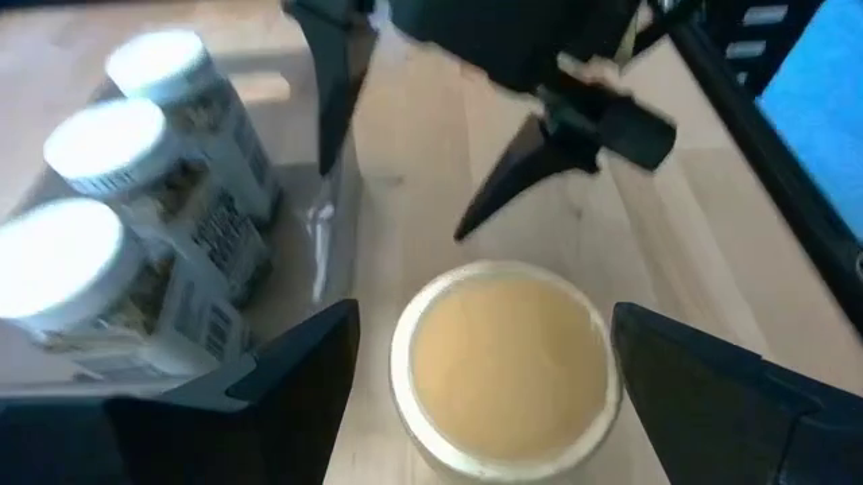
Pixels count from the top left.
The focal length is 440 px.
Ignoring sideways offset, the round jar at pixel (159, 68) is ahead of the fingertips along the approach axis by 0.116 m.
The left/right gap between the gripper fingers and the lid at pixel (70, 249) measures 0.127 m left.
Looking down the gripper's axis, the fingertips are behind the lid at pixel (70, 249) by 0.033 m.
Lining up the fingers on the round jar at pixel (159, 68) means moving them 0.136 m left and 0.065 m up.
